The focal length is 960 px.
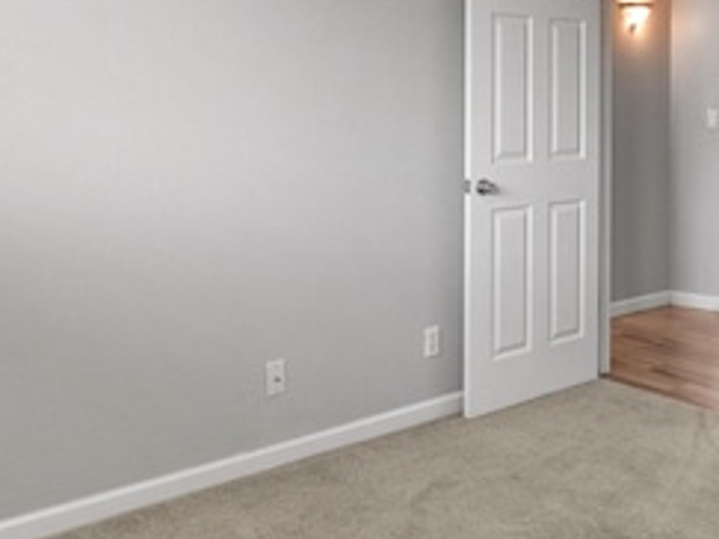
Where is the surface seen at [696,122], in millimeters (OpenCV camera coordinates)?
(2234, -963, 6039)

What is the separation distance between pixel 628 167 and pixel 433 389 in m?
2.60

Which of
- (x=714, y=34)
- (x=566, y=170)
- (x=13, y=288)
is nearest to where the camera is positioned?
(x=13, y=288)

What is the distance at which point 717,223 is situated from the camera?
596 cm

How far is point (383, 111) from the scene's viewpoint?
3.76 meters

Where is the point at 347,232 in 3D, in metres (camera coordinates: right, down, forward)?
(-0.03, -0.15, 3.74)

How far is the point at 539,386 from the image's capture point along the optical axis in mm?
4272

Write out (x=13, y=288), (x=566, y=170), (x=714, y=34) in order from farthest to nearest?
(x=714, y=34)
(x=566, y=170)
(x=13, y=288)

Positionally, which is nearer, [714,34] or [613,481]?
[613,481]

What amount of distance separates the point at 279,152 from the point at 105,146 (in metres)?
0.63

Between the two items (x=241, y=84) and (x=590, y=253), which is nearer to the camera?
(x=241, y=84)

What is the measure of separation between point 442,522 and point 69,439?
1186 millimetres

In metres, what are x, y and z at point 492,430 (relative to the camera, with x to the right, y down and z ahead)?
(0.55, 0.64, 3.91)

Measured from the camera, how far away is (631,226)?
606 centimetres

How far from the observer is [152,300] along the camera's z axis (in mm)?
3313

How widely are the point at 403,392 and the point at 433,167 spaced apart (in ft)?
3.04

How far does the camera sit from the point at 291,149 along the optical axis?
11.6ft

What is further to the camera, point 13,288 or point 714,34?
point 714,34

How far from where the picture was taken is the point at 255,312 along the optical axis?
140 inches

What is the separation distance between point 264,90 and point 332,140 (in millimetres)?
340

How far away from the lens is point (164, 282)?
3.33 meters

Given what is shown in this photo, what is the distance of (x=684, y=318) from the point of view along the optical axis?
5.84 metres

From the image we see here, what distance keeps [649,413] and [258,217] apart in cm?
185
